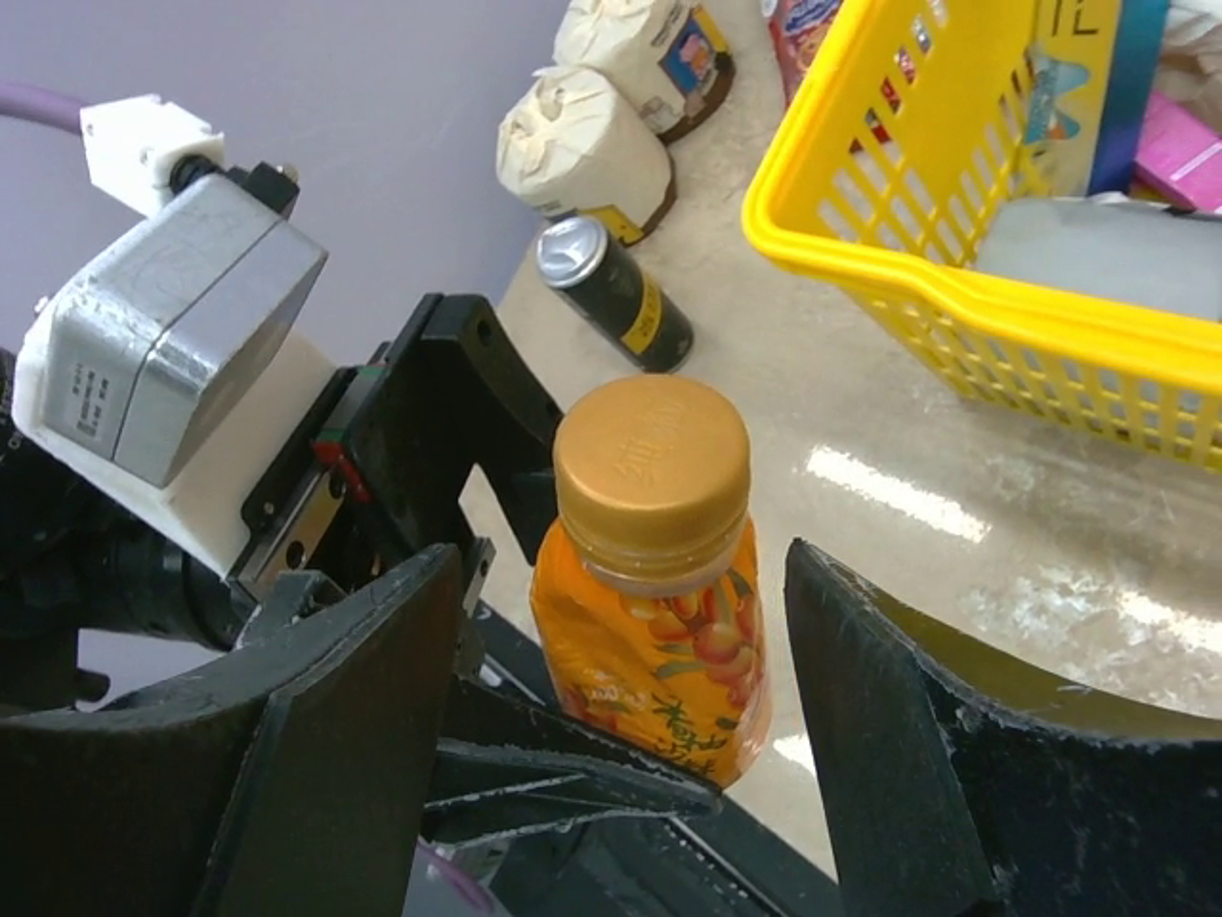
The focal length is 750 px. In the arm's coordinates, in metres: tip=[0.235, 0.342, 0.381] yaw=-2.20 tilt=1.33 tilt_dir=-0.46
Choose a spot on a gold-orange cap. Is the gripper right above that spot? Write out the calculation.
Gold-orange cap: at (655, 447)
Where the gripper would land: (619, 560)
Offset right in the picture ≈ 0.011 m
Offset up in the picture ≈ 0.020 m
Picture right, in the arm's axes = (cos(yaw), sin(yaw)) = (cos(-2.20), sin(-2.20)) = (-0.589, -0.808)
Picture up, in the arm's axes = (-sin(yaw), cos(yaw)) = (0.808, -0.589)
Move = offset right × picture right + offset up × picture up = 0.011 × (-0.589, -0.808) + 0.020 × (0.808, -0.589) = (0.010, -0.021) m
New position = tip + move = (0.235, 0.342) + (0.010, -0.021) = (0.245, 0.321) m
Length of the move = √(0.010² + (-0.021)²) = 0.023 m
Lined up (within 0.02 m)? 0.023 ≥ 0.02, so no
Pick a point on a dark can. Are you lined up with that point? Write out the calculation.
Dark can: at (583, 262)
Where the gripper would land: (619, 560)
Offset right in the picture ≈ -0.166 m
Offset up in the picture ≈ 0.274 m
Picture right, in the arm's axes = (cos(yaw), sin(yaw)) = (cos(-2.20), sin(-2.20)) = (-0.589, -0.808)
Picture up, in the arm's axes = (-sin(yaw), cos(yaw)) = (0.808, -0.589)
Move = offset right × picture right + offset up × picture up = -0.166 × (-0.589, -0.808) + 0.274 × (0.808, -0.589) = (0.319, -0.027) m
New position = tip + move = (0.235, 0.342) + (0.319, -0.027) = (0.554, 0.315) m
Length of the move = √(0.319² + (-0.027)²) = 0.320 m
Lined up (within 0.02 m)? 0.320 ≥ 0.02, so no
